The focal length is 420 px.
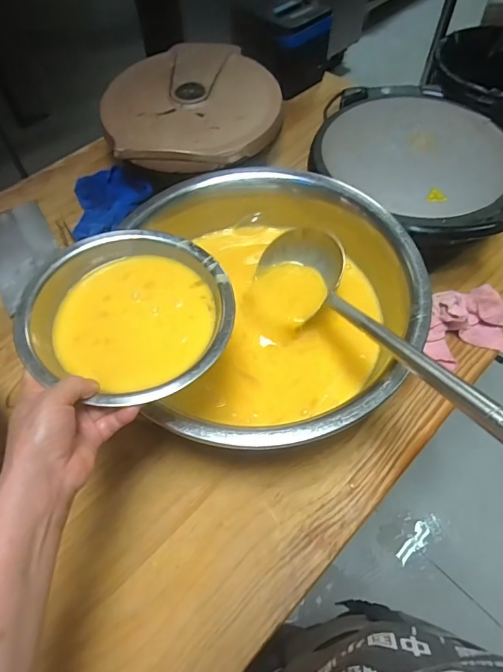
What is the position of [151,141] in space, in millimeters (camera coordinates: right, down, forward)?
(-164, -318, 691)

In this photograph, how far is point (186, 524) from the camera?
486mm

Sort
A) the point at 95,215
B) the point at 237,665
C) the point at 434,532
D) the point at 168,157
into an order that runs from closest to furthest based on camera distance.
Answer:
1. the point at 237,665
2. the point at 168,157
3. the point at 95,215
4. the point at 434,532

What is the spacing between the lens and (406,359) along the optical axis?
38.9 cm

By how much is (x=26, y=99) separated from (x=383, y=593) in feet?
6.865

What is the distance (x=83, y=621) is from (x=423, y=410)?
0.451 m

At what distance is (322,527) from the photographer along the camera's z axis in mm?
474

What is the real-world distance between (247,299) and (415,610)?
3.765 feet

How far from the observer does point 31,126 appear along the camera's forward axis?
167.0 centimetres

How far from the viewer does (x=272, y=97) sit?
71.6cm

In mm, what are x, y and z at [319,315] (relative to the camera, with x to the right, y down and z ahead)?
(91, -27, 568)

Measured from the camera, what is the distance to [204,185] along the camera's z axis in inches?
23.73

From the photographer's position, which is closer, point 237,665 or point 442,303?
point 237,665

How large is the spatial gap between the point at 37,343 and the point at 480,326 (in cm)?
56.3

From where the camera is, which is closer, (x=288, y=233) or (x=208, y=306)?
(x=208, y=306)

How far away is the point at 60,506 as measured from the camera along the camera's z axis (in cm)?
29.8

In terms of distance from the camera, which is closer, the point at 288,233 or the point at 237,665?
the point at 237,665

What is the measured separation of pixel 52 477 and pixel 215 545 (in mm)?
240

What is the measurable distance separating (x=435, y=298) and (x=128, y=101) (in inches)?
23.73

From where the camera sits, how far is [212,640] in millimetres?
423

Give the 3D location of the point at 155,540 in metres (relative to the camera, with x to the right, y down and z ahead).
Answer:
(-0.109, 0.232, 0.479)

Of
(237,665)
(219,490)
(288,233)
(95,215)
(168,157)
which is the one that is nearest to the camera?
(237,665)

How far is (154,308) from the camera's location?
1.406 feet
